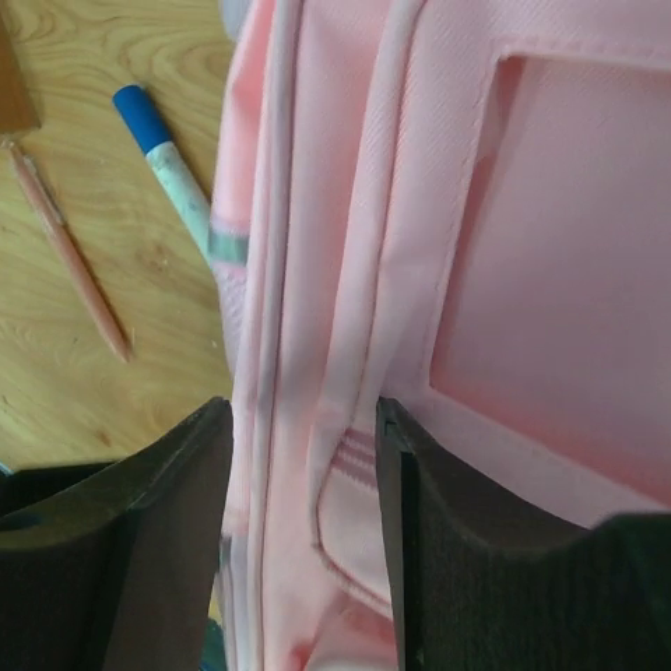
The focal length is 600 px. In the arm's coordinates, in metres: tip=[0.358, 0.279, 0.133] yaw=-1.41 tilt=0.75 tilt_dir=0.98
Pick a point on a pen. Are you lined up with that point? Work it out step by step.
Pen: at (38, 196)
Going straight down, the gripper lands at: (332, 391)
Error right in the picture ≈ -0.262 m
Error up in the picture ≈ 0.016 m
Picture right, in the arm's axes = (cos(yaw), sin(yaw)) = (cos(-1.41), sin(-1.41)) = (0.160, -0.987)
Picture up, in the arm's axes = (-sin(yaw), cos(yaw)) = (0.987, 0.160)
Move = error right * picture right + error up * picture up = -0.262 * (0.160, -0.987) + 0.016 * (0.987, 0.160) = (-0.026, 0.261) m
Goal = tip + move = (0.358, 0.279) + (-0.026, 0.261) = (0.332, 0.540) m
Length of the move = sqrt((-0.026)^2 + 0.261^2) = 0.262 m
Lined up (within 0.02 m)? 0.262 >= 0.02, so no
